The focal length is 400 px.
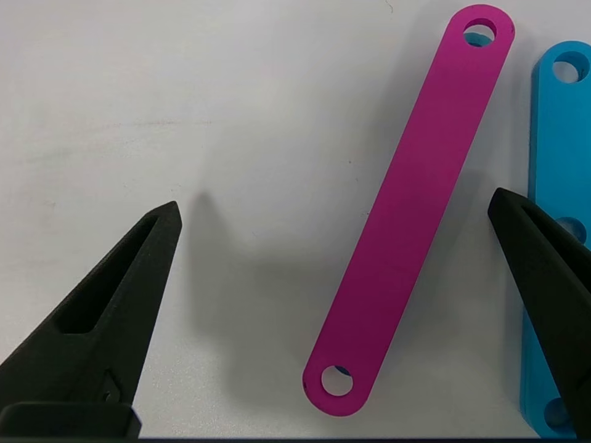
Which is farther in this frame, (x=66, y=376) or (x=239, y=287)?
(x=239, y=287)

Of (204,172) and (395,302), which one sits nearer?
(395,302)

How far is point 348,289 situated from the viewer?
117mm

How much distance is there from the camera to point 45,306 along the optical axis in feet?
0.491

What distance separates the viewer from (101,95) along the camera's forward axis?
157 millimetres

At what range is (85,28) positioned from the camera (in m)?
0.163

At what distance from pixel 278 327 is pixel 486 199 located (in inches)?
3.08

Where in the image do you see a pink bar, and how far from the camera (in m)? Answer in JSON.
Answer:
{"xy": [408, 209], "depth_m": 0.117}

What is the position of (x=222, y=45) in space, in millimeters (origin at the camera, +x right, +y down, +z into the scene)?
(-27, -65, 150)

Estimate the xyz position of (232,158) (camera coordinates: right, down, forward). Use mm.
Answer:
(-22, -22, 143)

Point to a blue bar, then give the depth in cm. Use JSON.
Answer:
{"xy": [564, 154], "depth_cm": 11.4}

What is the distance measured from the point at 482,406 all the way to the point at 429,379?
17 millimetres

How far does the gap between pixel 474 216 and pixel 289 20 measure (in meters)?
0.095

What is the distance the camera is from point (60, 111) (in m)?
0.160

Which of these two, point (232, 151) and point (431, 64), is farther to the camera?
point (232, 151)

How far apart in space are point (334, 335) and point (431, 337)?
0.032 m

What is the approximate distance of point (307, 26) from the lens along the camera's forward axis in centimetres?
14.5

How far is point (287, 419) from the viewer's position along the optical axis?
0.128 metres

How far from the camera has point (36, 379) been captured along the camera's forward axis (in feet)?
0.226
